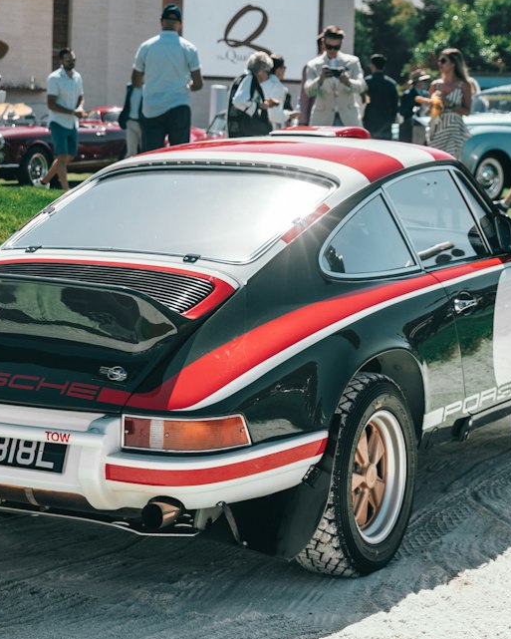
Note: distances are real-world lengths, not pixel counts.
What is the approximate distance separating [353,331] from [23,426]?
1224mm

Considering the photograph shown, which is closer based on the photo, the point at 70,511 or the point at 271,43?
the point at 70,511

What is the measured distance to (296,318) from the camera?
16.8 feet

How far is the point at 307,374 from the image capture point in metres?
4.96

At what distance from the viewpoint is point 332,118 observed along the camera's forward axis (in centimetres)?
1446

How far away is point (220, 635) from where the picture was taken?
4.70m

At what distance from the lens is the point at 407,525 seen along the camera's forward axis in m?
5.77

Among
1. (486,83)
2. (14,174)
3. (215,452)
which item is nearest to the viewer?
(215,452)

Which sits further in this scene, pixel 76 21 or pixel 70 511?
pixel 76 21

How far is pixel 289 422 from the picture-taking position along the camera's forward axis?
488cm

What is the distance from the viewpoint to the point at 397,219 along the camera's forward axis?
6021mm

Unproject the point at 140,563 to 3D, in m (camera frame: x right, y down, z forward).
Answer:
(-0.42, 0.89, 5.45)

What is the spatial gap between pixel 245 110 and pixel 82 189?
8.97 meters

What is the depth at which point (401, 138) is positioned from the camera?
20507 mm

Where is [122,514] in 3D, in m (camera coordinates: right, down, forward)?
(-0.43, 0.63, 4.77)

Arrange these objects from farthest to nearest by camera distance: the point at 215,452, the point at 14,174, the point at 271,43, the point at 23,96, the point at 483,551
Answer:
the point at 271,43 → the point at 23,96 → the point at 14,174 → the point at 483,551 → the point at 215,452

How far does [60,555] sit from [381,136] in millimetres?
11566

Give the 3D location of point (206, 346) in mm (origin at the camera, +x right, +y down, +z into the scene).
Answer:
(-159, 88, 4834)

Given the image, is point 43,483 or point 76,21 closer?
point 43,483

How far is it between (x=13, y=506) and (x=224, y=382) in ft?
2.75

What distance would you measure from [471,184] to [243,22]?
134 feet

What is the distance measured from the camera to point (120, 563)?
17.9ft

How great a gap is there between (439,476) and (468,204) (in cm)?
125
